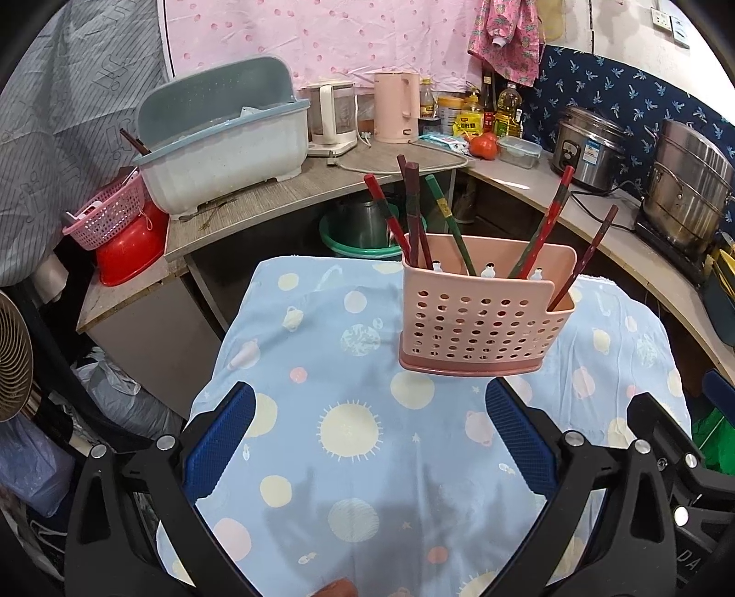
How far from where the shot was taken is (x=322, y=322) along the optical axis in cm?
36.7

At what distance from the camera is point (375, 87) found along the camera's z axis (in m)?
0.710

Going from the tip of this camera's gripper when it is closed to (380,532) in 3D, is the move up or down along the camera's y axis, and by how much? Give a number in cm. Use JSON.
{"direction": "down", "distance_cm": 18.2}

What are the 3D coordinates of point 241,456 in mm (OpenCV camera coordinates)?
(-137, 170, 248)

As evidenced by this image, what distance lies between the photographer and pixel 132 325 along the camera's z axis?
50.2 cm

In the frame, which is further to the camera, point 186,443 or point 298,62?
point 298,62

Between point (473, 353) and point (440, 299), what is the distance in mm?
87

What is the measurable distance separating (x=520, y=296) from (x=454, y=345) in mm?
90

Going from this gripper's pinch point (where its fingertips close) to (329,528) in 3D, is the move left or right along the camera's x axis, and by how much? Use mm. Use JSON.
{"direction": "left", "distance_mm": 37}

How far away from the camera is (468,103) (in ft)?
2.622

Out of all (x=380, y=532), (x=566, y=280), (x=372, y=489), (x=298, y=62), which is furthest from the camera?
(x=298, y=62)

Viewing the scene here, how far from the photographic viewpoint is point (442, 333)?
27.4 cm

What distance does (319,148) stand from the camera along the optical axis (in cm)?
70.8

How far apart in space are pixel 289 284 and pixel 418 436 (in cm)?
28.7

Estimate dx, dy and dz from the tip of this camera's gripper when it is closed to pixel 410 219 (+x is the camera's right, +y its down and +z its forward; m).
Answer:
(0.029, -0.088, 0.055)

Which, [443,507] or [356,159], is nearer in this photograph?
[443,507]

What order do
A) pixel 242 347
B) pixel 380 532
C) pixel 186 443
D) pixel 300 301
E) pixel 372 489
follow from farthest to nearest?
pixel 300 301 > pixel 242 347 > pixel 372 489 > pixel 380 532 > pixel 186 443

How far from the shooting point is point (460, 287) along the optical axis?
228mm

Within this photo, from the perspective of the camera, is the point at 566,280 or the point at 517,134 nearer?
the point at 566,280

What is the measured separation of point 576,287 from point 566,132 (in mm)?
638

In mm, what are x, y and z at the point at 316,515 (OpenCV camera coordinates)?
(-50, 207, 209)

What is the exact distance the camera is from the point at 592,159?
0.585m

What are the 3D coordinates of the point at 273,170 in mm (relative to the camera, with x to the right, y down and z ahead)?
(-215, -290, 569)

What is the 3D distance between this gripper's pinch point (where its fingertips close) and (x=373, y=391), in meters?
0.189

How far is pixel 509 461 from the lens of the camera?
0.763 feet

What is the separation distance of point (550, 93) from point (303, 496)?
57.24 inches
